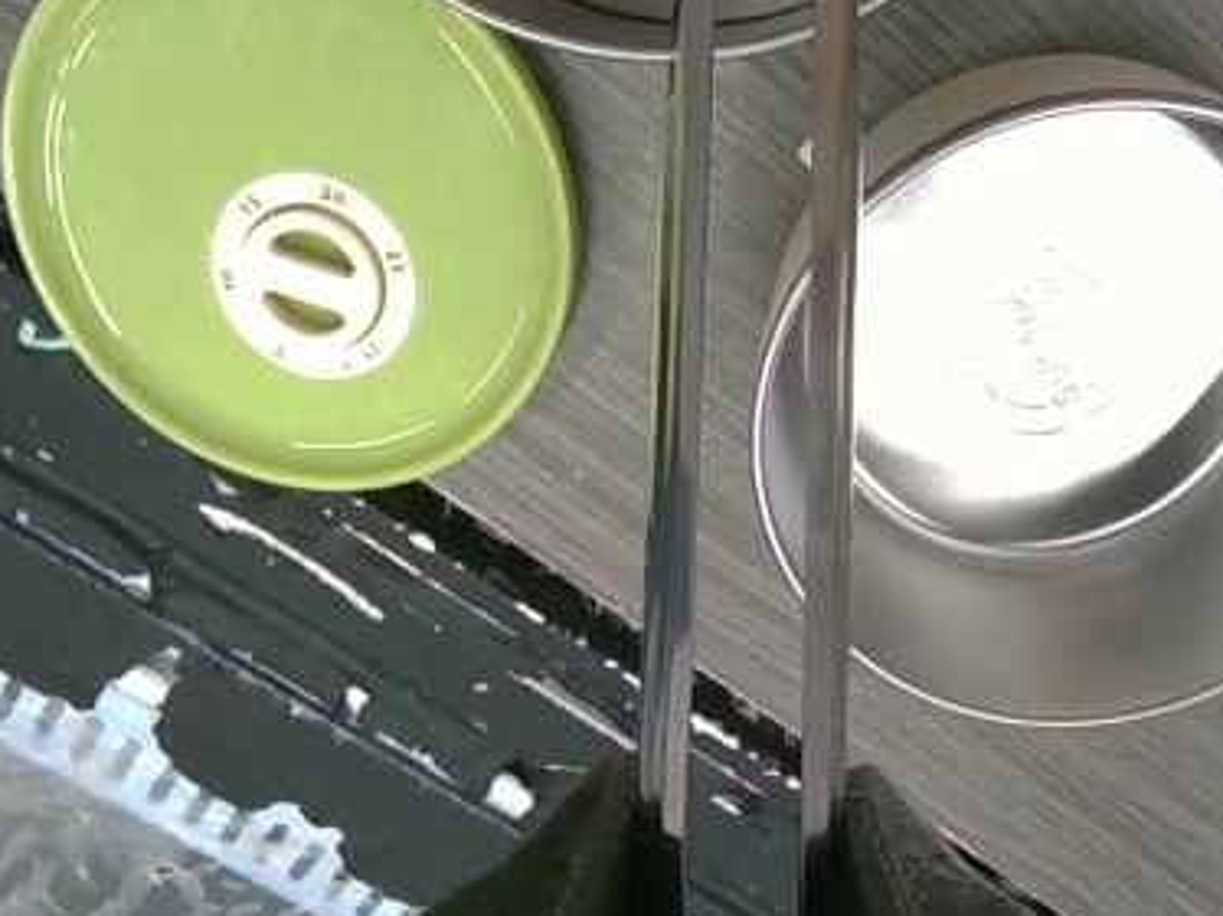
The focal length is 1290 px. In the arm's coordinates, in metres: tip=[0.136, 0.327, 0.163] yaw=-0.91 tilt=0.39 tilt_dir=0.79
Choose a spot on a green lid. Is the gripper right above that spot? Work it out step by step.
Green lid: pixel (292, 191)
Going straight down, the gripper lands at: (773, 492)
Offset right in the picture: about -0.099 m
Offset up in the picture: about 0.044 m
Picture right, in the arm's axes = (cos(yaw), sin(yaw)) = (cos(-0.91), sin(-0.91)) = (0.614, -0.790)
Picture up, in the arm's axes = (-sin(yaw), cos(yaw)) = (0.790, 0.614)
Move = offset right * picture right + offset up * picture up = -0.099 * (0.614, -0.790) + 0.044 * (0.790, 0.614) = (-0.026, 0.105) m
Target = tip + move = (0.136, 0.327) + (-0.026, 0.105) = (0.110, 0.432) m
Length of the move = sqrt((-0.026)^2 + 0.105^2) = 0.108 m
Lined up (within 0.02 m)? 0.108 >= 0.02, so no
